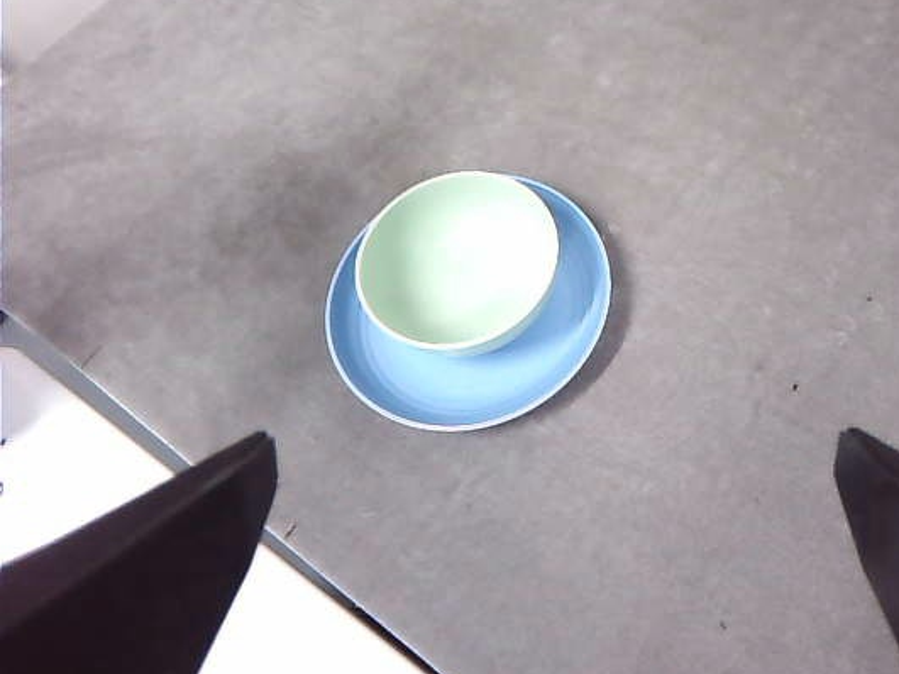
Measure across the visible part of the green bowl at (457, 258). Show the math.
Physical span ~ 13.3 cm
Opposite edges: (358, 262), (556, 262)
Apparent span = 556 - 358 = 198 px
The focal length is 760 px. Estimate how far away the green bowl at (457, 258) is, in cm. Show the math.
Depth = focal length * physical span / apparent span = 760 * 13.3 / 198 = 51.1 cm
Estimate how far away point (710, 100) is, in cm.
59.8
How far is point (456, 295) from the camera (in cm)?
53.3
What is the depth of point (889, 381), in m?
0.473
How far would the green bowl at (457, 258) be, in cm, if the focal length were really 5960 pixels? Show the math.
Depth = focal length * physical span / apparent span = 5960 * 13.3 / 198 = 400.3 cm
